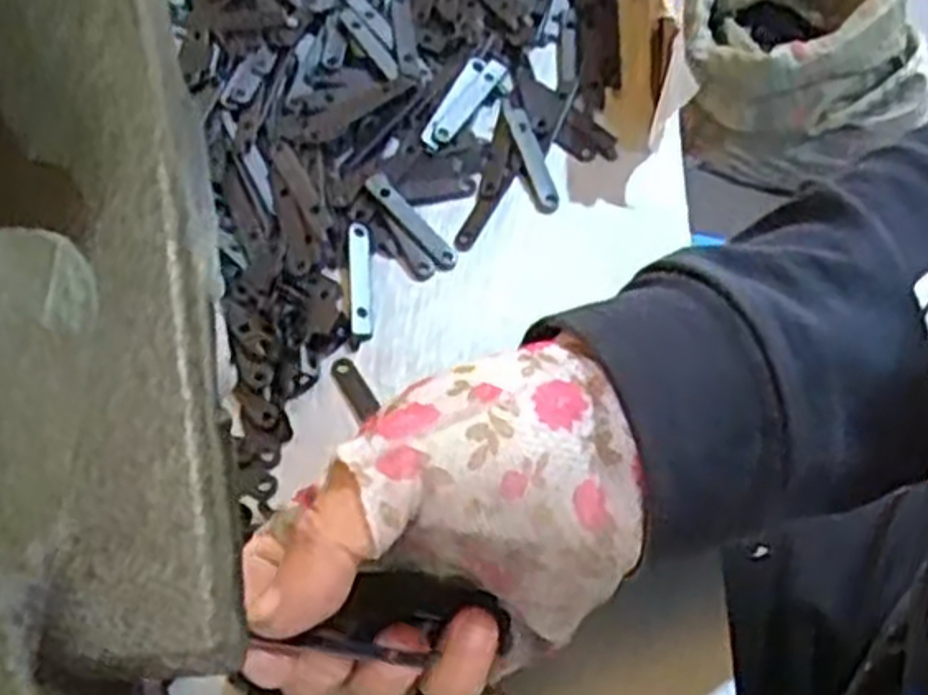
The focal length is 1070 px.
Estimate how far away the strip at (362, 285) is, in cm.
41.3
